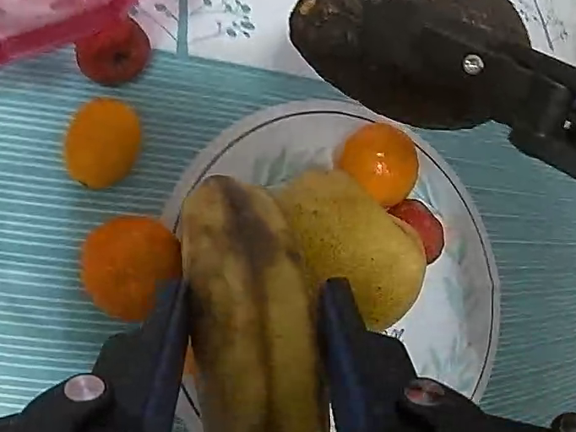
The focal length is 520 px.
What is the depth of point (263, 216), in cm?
12.9
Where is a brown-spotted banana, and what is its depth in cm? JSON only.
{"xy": [261, 375], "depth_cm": 10.3}
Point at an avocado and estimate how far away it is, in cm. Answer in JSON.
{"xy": [340, 24], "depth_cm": 15.8}
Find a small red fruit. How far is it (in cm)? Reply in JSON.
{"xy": [113, 55], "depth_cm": 21.5}
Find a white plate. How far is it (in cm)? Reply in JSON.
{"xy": [472, 308], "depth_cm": 27.1}
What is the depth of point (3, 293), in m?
0.188
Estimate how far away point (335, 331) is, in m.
0.101
